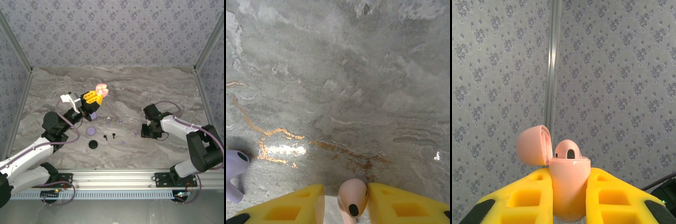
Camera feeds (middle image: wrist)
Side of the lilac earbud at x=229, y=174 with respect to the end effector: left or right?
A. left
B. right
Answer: A
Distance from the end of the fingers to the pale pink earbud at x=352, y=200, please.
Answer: 1.0 cm
